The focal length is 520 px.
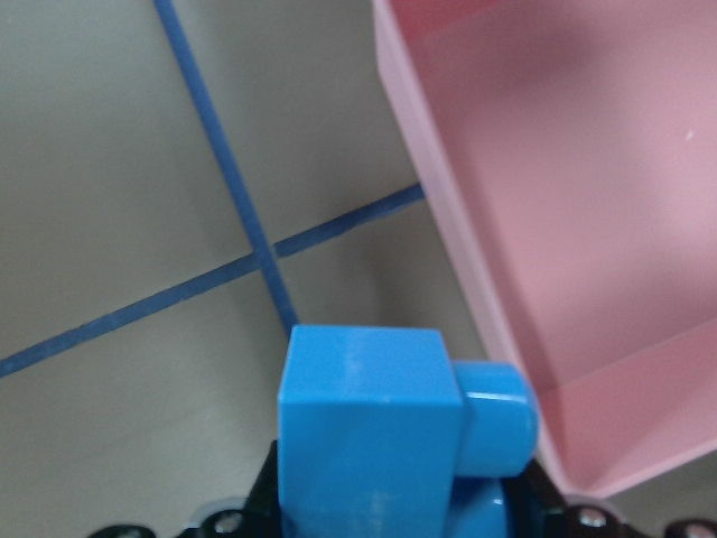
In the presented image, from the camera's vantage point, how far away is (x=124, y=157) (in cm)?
30.7

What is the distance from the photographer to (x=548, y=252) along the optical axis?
0.309 meters

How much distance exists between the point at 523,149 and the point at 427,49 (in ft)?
0.267

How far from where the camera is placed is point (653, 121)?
0.306 metres

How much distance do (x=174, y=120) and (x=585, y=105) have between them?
24.2 cm

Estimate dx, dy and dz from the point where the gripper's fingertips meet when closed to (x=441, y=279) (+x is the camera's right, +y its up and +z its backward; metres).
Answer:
(0.036, 0.052, -0.152)

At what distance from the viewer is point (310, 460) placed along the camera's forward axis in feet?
0.371

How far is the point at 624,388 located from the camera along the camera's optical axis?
28.5 centimetres

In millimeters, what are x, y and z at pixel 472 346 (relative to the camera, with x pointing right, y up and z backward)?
(67, -46, -314)

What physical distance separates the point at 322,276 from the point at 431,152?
12.3 cm

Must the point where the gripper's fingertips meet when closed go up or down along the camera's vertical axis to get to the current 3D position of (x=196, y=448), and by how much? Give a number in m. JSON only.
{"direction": "down", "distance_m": 0.050}

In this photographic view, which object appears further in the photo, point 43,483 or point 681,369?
point 43,483

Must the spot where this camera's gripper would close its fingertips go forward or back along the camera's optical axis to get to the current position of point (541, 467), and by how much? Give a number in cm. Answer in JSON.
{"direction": "back", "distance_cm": 2.8}

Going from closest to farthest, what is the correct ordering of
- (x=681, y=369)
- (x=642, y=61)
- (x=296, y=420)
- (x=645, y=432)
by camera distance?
(x=296, y=420), (x=645, y=432), (x=681, y=369), (x=642, y=61)

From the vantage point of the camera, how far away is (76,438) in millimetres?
314

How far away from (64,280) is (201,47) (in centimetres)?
16.1

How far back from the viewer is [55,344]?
312 mm

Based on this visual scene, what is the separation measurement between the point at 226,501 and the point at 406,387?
0.254 m

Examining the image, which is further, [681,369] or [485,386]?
[681,369]

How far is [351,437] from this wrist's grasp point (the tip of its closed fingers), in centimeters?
5.7

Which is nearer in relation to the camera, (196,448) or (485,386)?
(485,386)

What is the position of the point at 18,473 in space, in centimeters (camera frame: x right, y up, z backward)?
(-20.9, -12.3, -31.5)

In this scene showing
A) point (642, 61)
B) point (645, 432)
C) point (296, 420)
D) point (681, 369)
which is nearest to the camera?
point (296, 420)

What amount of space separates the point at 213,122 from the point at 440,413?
0.833ft

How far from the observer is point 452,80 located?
30.5 centimetres

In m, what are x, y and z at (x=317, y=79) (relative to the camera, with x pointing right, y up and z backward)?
(-0.026, 0.113, -0.307)

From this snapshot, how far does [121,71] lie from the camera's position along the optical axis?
30.5 cm
